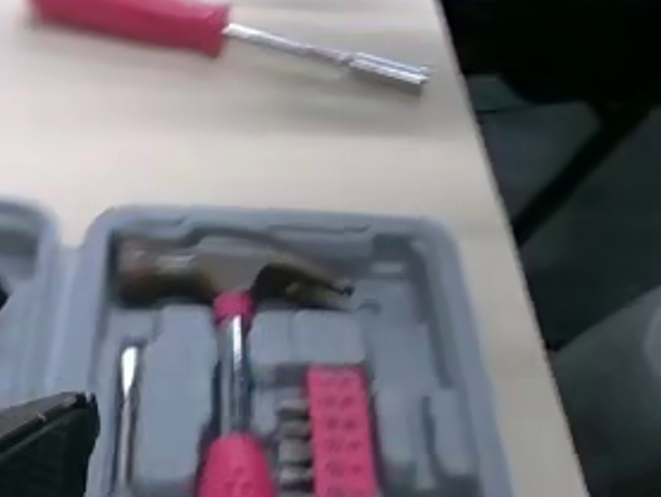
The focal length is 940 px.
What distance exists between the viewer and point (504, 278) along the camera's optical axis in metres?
0.313

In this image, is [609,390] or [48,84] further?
[609,390]

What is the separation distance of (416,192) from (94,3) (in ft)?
0.514

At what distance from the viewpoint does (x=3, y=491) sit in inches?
2.88

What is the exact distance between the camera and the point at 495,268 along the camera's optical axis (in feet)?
1.036

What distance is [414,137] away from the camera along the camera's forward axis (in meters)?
0.365

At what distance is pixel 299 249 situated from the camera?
0.984ft

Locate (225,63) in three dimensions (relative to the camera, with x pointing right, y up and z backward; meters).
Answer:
(-0.043, 0.074, -0.389)

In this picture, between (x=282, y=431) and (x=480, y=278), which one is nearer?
(x=282, y=431)

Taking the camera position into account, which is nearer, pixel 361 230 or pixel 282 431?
pixel 282 431

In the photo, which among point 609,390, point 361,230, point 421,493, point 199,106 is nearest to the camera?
point 421,493

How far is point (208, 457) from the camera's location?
9.45 inches

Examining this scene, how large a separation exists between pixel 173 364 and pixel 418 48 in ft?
0.685

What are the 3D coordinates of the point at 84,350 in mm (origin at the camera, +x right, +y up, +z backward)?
(-67, -28, -256)

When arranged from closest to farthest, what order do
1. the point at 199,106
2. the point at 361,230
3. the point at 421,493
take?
the point at 421,493 < the point at 361,230 < the point at 199,106

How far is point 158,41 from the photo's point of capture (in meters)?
0.392

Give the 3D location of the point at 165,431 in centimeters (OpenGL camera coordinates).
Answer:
(-4.2, -4.7, -23.9)

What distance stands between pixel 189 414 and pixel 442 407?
0.068m

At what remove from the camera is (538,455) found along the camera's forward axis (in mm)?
262

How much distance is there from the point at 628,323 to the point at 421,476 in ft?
0.774

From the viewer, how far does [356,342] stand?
26.6 cm

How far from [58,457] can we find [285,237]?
0.700 ft

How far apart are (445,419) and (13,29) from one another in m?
0.251
